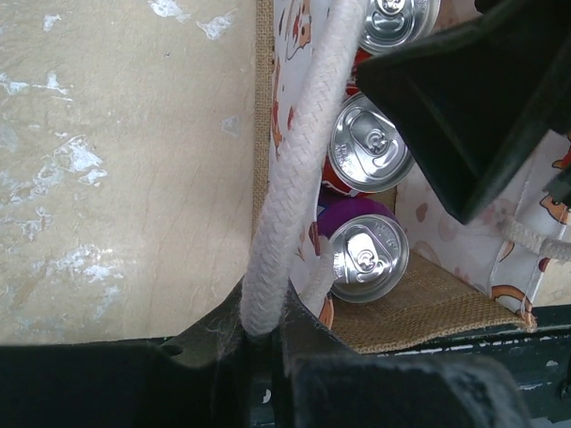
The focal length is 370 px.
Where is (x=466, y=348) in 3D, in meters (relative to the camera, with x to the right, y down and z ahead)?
(0.199, 0.149, 0.398)

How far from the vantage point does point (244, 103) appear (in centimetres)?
28.1

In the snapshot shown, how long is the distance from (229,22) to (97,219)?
0.176 m

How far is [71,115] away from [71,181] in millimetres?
47

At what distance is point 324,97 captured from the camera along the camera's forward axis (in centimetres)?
8.0

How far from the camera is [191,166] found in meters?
0.283

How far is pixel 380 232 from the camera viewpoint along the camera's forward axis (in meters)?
0.205

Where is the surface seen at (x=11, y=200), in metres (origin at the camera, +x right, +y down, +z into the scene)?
(-0.195, -0.009, 0.258)

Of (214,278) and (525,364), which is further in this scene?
(525,364)

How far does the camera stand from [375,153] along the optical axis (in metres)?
0.191

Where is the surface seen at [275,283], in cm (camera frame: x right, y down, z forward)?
(-0.2, 1.6, 8.6)

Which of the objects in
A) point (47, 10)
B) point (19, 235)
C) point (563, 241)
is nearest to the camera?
point (563, 241)

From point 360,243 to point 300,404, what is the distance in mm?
178

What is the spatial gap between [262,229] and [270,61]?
0.740ft

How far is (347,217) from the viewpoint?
0.201 meters

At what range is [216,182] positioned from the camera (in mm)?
291

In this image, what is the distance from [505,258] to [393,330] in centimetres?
8.5

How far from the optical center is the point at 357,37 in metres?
0.084

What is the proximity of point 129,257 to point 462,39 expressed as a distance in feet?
0.882

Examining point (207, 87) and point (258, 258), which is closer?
point (258, 258)

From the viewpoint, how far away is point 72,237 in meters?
0.275

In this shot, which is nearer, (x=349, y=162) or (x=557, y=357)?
(x=349, y=162)

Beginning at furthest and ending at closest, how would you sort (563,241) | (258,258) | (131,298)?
1. (131,298)
2. (563,241)
3. (258,258)
